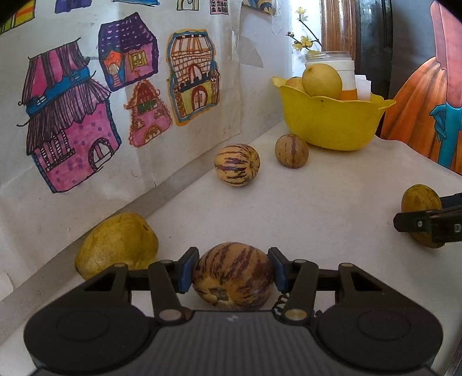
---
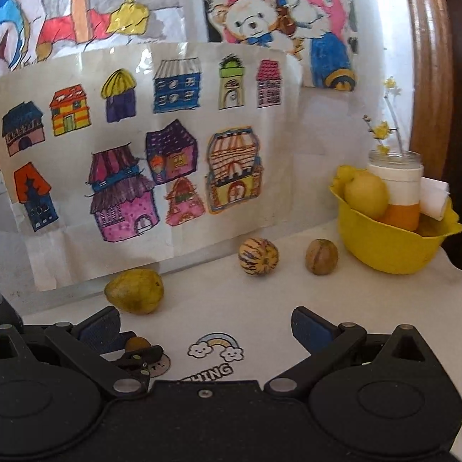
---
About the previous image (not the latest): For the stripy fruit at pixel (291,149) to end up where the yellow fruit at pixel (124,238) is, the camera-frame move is 15 centimetres to the left, 9 centimetres down and 13 centimetres back.
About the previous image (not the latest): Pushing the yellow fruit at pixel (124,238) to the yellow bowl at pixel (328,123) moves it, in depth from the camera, farther
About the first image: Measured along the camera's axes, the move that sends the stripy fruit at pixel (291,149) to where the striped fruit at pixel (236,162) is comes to 7 centimetres to the left, 3 centimetres down and 4 centimetres back.
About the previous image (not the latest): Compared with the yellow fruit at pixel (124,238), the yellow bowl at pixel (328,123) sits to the right in the photo.
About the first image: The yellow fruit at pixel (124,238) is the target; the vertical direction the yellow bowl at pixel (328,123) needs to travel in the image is down.
